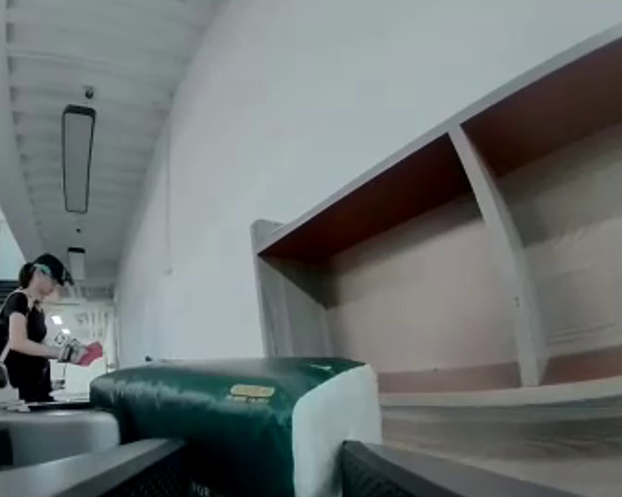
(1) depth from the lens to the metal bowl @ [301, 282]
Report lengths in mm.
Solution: This photo doesn't show any metal bowl.
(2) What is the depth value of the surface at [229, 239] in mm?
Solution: approximately 788 millimeters
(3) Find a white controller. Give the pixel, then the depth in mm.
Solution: I'd need a view that shows the white controller, and this one doesn't.
